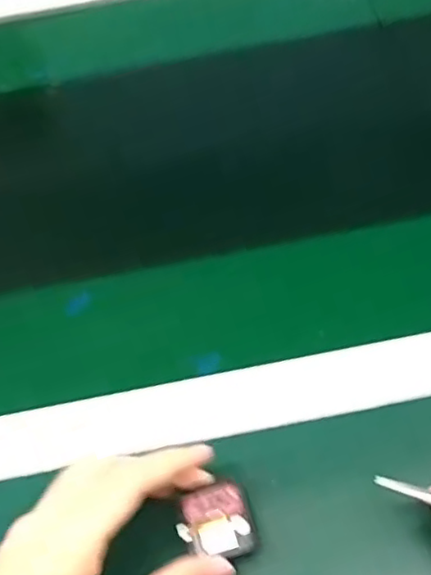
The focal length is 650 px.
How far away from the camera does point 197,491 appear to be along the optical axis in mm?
352

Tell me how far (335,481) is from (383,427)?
0.05 metres

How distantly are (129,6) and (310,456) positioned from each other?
23.46 inches

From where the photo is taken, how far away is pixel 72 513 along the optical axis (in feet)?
0.98

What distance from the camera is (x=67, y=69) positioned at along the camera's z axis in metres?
0.83

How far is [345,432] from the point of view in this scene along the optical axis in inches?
15.90

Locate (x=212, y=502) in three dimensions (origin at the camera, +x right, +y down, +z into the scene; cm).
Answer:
(-0.2, 12.0, 34.8)

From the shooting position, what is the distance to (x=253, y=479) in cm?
39.5

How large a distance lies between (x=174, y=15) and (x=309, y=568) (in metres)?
0.65

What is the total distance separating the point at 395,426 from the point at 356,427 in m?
0.03

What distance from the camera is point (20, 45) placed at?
2.635ft

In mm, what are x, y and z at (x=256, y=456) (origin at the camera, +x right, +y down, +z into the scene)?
(26, 108, 398)

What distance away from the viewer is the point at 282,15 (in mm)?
780

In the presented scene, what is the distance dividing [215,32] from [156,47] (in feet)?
0.24

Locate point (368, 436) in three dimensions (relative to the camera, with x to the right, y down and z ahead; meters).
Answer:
(0.099, 0.097, 0.403)

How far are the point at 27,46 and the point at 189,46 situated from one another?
17.8cm

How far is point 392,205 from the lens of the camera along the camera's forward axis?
4.532 ft

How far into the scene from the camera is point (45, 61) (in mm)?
819
